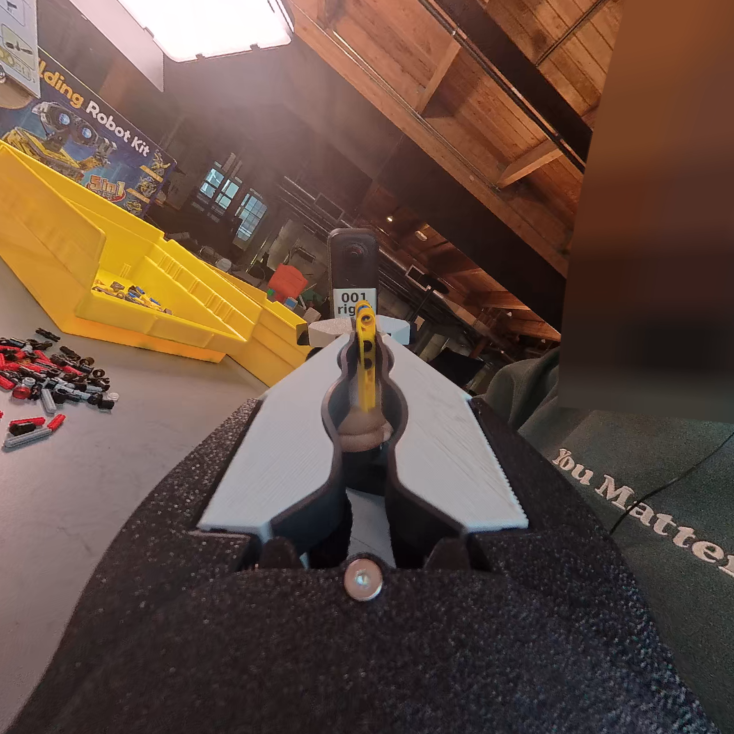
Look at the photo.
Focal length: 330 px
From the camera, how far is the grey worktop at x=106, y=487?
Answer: Approx. 0.19 meters.
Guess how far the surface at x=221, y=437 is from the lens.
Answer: Approx. 0.08 meters.
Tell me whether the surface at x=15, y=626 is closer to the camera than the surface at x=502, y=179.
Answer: Yes.
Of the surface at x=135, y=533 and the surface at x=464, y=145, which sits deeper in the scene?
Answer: The surface at x=464, y=145.
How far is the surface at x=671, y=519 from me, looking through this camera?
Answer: Approx. 0.21 meters.
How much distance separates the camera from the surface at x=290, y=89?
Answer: Approx. 3.82 meters.
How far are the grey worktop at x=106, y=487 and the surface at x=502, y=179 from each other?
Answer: Approx. 4.43 meters.
